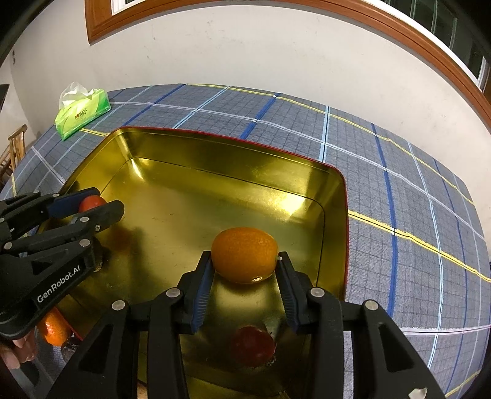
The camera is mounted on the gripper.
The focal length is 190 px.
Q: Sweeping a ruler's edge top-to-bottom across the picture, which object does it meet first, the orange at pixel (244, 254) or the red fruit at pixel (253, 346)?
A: The orange.
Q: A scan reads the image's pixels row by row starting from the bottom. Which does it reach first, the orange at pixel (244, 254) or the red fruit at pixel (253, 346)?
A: The red fruit.
